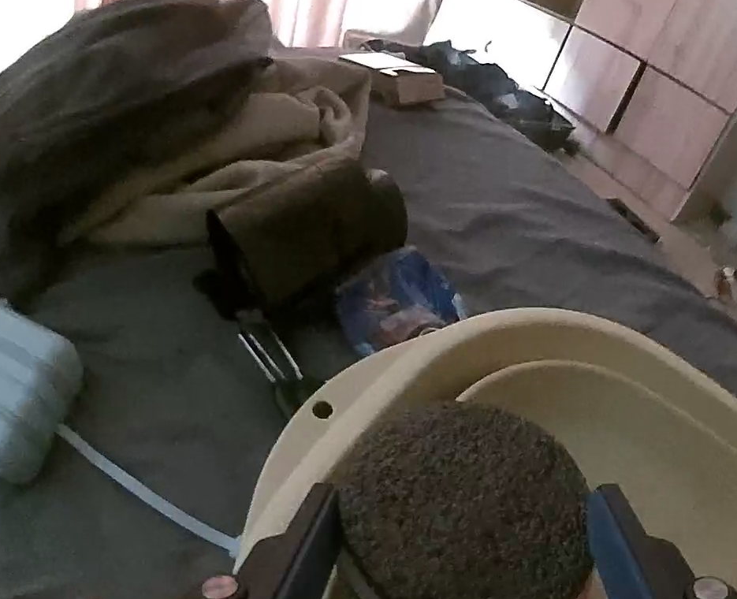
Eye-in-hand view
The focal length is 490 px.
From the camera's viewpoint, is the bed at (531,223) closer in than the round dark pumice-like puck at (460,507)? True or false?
False.
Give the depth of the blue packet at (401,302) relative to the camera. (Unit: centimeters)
24.6 cm.
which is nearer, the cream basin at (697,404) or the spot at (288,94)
The cream basin at (697,404).
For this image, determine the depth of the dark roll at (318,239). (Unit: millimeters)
232 mm.
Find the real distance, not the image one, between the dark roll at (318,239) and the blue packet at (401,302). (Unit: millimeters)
53 mm.
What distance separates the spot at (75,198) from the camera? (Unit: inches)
9.4 in.
